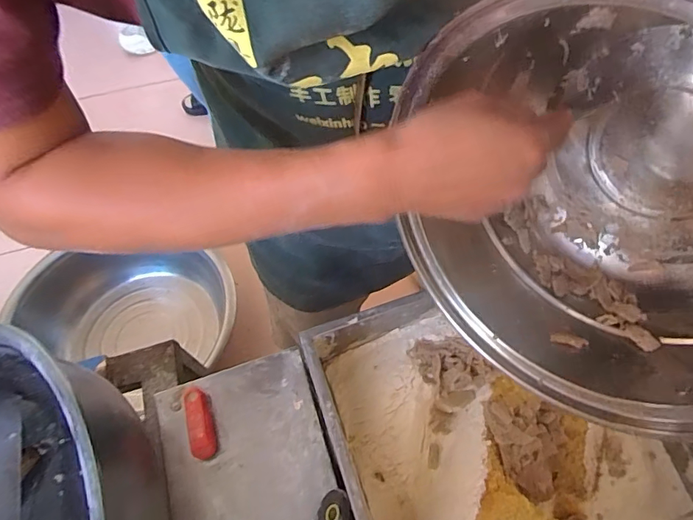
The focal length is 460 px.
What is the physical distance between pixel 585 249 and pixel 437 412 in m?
0.255

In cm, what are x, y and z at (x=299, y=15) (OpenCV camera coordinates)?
(-2.2, -11.6, 22.3)

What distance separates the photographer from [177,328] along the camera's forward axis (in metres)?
1.298

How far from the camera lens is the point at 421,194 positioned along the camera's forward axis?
279mm

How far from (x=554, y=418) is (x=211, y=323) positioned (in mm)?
1016

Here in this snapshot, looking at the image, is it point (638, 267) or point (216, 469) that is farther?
point (216, 469)

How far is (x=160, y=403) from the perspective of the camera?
510 millimetres

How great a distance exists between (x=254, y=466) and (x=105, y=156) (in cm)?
34.2

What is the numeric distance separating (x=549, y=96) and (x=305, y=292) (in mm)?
389

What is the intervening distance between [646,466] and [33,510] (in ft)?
2.448

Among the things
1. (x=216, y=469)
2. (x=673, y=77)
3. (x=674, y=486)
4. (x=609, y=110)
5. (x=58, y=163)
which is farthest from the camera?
(x=674, y=486)

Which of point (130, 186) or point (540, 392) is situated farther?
point (540, 392)

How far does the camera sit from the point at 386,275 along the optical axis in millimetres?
650

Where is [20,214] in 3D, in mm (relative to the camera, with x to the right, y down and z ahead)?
(-191, -27, 292)

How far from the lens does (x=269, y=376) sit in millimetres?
527

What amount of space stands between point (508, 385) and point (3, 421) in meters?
0.595

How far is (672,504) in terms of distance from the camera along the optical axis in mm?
529

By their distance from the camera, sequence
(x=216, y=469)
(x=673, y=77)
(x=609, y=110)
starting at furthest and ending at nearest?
(x=216, y=469) > (x=609, y=110) > (x=673, y=77)

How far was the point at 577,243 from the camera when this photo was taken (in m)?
0.438

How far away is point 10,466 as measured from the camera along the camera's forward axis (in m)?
0.589

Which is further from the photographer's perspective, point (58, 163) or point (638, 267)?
point (638, 267)

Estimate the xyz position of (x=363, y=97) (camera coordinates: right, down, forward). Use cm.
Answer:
(1.4, -12.5, 35.5)

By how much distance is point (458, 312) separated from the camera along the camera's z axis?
39.9 cm
